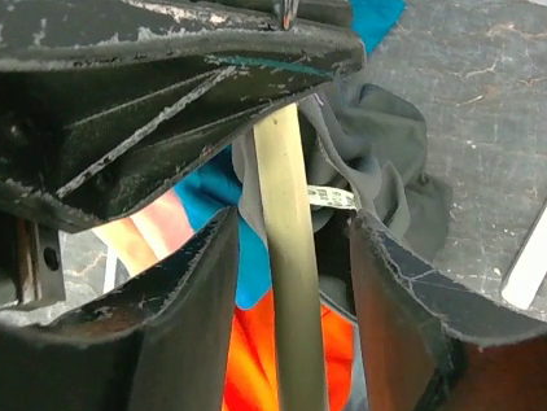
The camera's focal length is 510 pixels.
Prompt: How long would a straight line from the spot at (259,314) to the spot at (340,18) be?
(A) 14.9 inches
(B) 30.1 inches
Response: A

Prompt: From this vantage point, how far off is the spot at (436,332)?
(A) 4.9 inches
(B) 2.6 inches
Response: B

Prompt: the spot at (46,173) or the spot at (259,314) nearer to camera
(A) the spot at (46,173)
(B) the spot at (259,314)
Response: A

Prompt: What distance separates the spot at (262,11) from the camera?
(A) 2.8 inches
(B) 4.3 inches
Response: B

